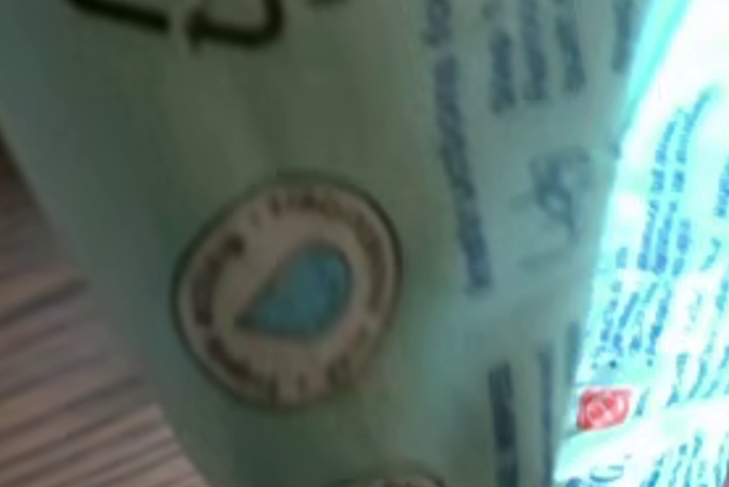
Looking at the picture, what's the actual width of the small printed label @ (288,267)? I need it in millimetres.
Around 15 millimetres across.

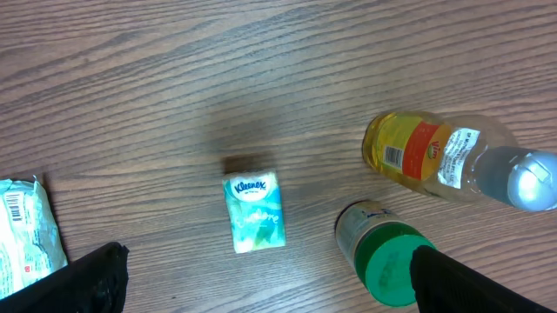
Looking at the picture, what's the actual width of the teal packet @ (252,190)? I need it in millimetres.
Around 50 millimetres across.

